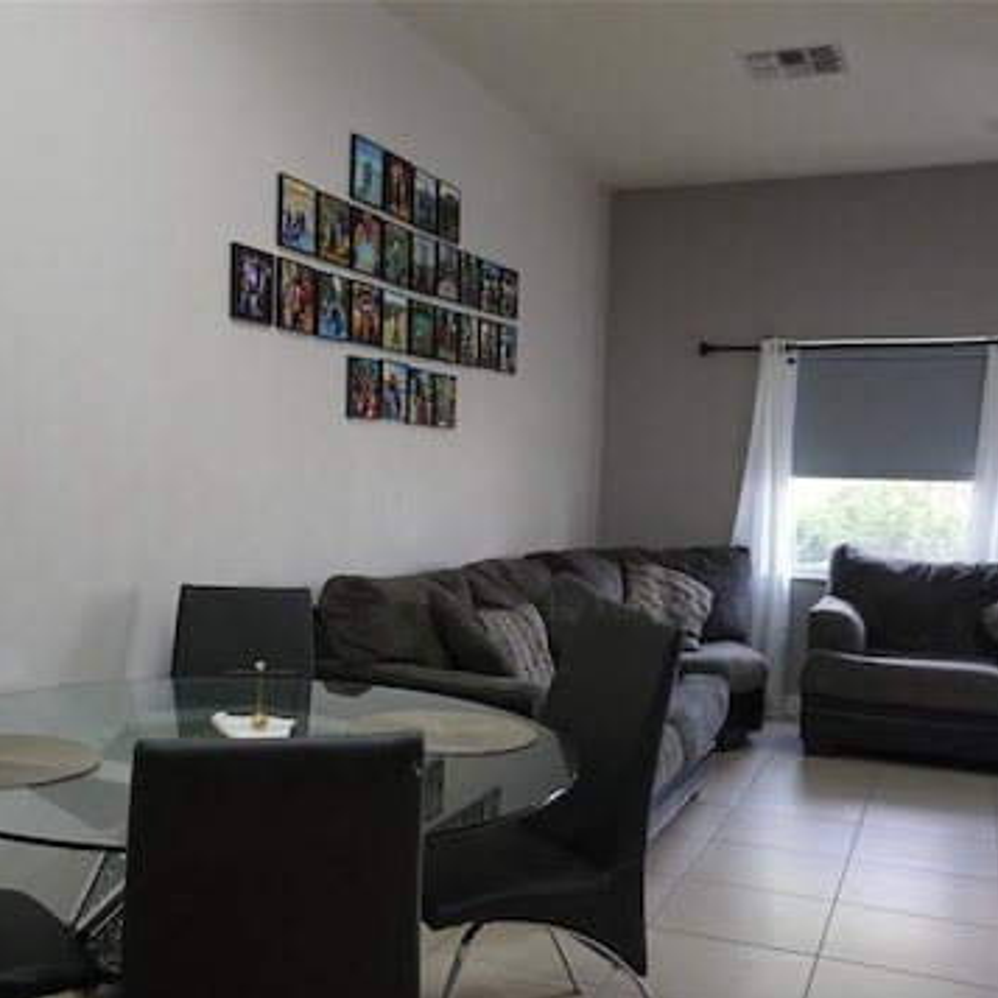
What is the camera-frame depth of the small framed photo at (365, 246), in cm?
395.2
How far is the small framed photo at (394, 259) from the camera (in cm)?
413.3
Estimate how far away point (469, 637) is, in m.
3.682
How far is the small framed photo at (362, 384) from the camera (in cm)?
401.2
